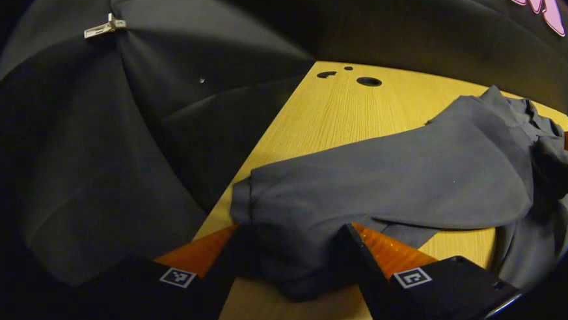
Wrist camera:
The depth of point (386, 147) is 20.3 cm.
